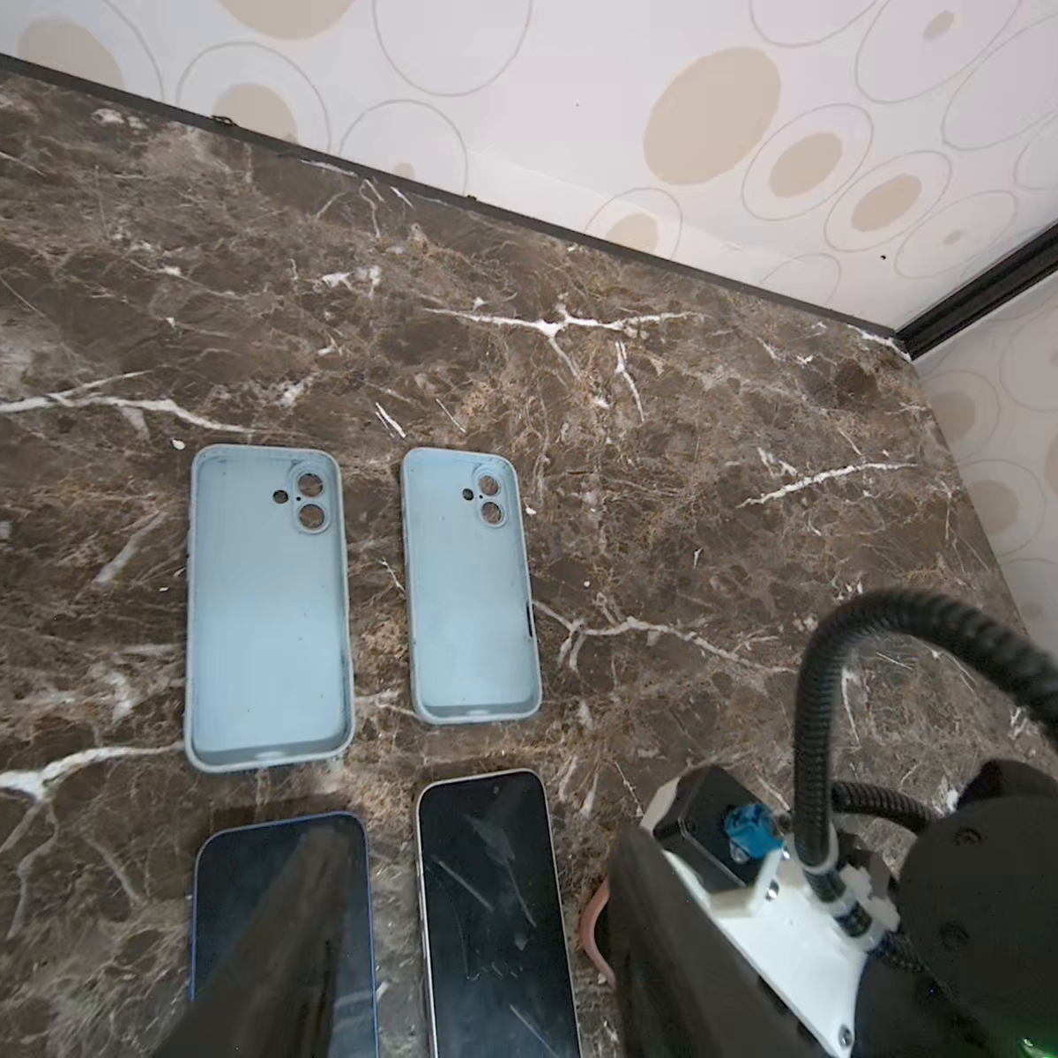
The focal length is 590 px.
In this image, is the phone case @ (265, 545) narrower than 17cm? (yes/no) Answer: yes
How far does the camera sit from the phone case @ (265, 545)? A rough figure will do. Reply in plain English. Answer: 31cm.
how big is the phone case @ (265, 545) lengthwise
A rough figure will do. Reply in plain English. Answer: I'd guess 15cm.
